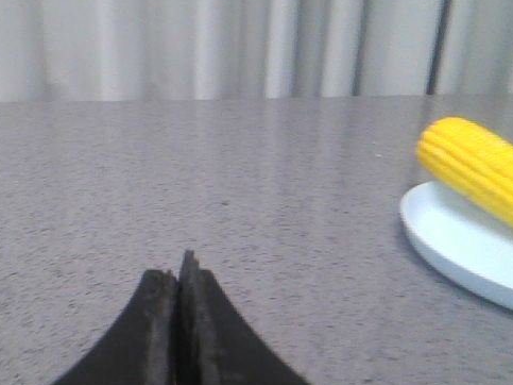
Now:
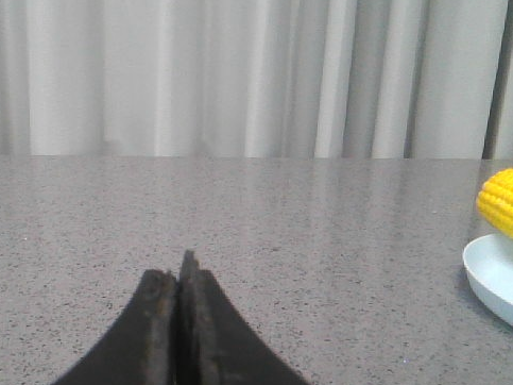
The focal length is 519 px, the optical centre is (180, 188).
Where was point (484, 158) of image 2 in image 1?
[428, 94]
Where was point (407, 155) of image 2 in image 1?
[354, 92]
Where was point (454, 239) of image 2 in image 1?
[394, 185]
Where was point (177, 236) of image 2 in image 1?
[127, 193]
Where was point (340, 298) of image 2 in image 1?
[286, 253]
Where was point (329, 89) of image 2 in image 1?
[279, 28]
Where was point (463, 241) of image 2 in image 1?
[403, 187]
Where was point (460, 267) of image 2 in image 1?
[399, 215]
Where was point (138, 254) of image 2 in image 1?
[87, 215]
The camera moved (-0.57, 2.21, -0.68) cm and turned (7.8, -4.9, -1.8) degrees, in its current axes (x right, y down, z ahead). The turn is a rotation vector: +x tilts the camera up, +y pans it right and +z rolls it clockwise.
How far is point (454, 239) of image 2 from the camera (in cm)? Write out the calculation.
In image 1: (394, 185)
Lens distortion: small
With the camera's turn undone = (394, 185) rotated by (-7.8, 4.9, 1.8) degrees = (449, 265)
Shift in y = 265 - 239 = 26 px
Pixels from centre = 265 - 188 = 77 px
Depth = (focal length * move down - pixels from centre * move ahead) / shift = (519 * 2.21 - 77 * (-0.68)) / 26 = (1146.99 - (-52.36)) / 26 = 1199.35 / 26 = 46.1 cm
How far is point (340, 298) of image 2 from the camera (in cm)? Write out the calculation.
In image 1: (286, 253)
Lens distortion: small
With the camera's turn undone = (286, 253) rotated by (-7.8, 4.9, 1.8) degrees = (334, 333)
Shift in y = 333 - 298 = 35 px
Pixels from centre = 333 - 188 = 145 px
Depth = (focal length * move down - pixels from centre * move ahead) / shift = (519 * 2.21 - 145 * (-0.68)) / 35 = (1146.99 - (-98.6)) / 35 = 1245.59 / 35 = 35.6 cm
